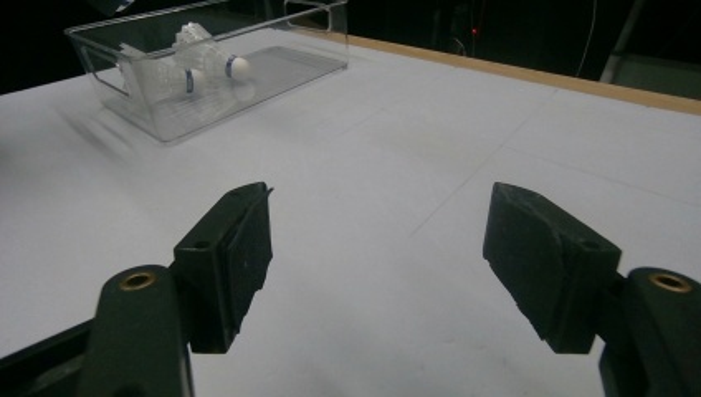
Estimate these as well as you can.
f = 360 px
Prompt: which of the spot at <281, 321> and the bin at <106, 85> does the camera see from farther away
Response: The bin at <106, 85>, it's more distant.

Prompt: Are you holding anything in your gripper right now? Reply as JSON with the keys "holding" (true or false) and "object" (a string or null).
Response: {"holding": false, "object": null}

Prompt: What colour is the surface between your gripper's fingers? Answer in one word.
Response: White

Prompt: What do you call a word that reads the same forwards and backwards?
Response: A palindrome

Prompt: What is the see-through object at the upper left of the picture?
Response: A clear plastic bin

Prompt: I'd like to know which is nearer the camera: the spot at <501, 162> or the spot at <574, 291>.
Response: Looks like the spot at <574, 291>.

